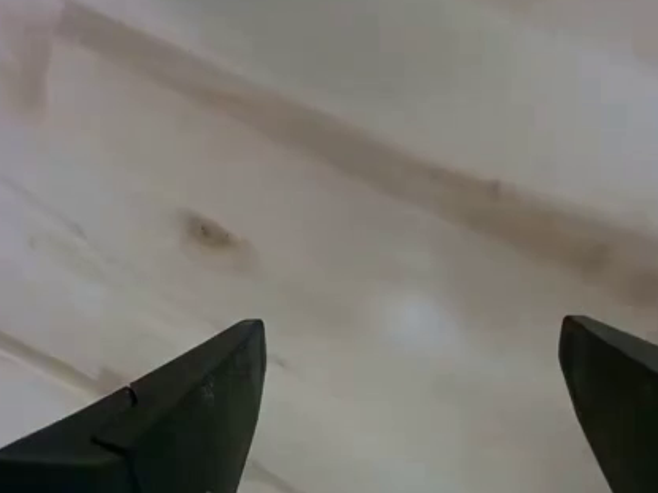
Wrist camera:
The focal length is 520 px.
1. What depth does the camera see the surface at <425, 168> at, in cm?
15.0
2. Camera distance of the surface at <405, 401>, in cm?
16.4
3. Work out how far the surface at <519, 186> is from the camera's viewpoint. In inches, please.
5.7
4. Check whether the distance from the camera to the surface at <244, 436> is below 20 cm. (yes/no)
yes
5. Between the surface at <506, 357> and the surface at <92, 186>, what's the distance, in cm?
14.6
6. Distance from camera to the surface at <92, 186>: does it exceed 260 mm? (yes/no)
no
